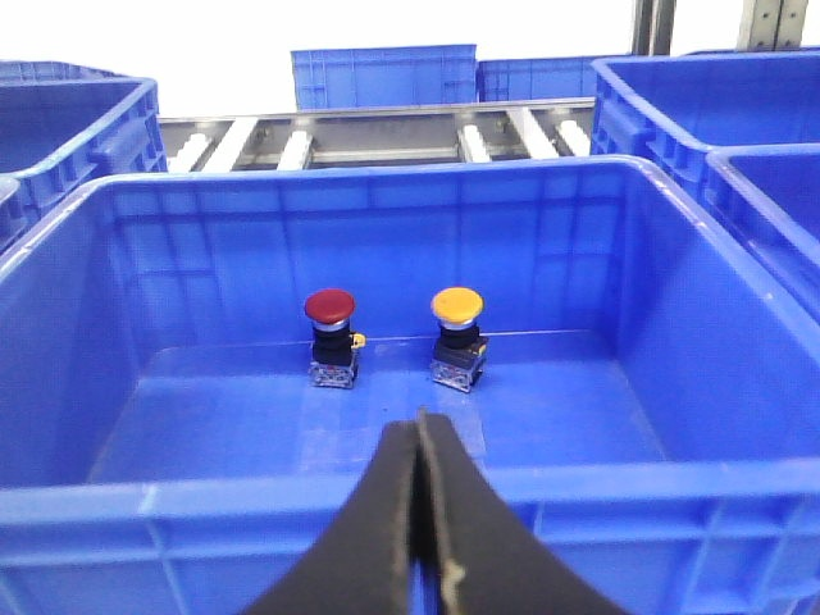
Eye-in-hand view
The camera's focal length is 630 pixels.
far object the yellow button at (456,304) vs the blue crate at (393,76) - The blue crate.
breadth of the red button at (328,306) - 37mm.
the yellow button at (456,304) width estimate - 37mm.
